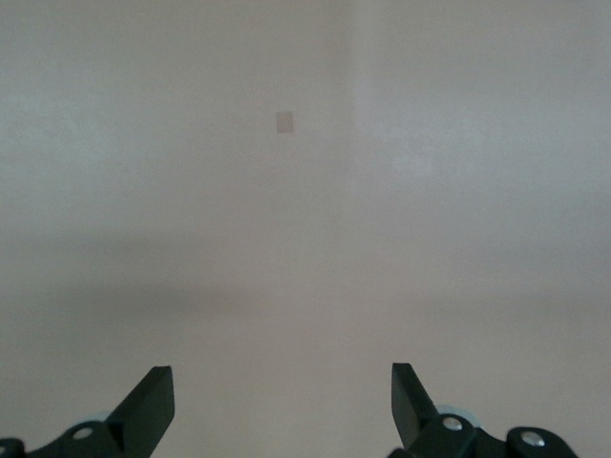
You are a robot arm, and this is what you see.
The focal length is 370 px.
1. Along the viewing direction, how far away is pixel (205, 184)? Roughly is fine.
About 54 centimetres from the camera.
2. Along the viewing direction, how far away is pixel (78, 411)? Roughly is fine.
About 57 centimetres from the camera.
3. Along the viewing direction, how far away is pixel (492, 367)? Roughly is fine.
About 61 centimetres from the camera.
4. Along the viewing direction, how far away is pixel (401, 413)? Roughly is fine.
About 14 centimetres from the camera.
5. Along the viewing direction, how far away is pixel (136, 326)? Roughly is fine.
About 56 centimetres from the camera.
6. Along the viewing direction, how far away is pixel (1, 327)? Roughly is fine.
About 54 centimetres from the camera.
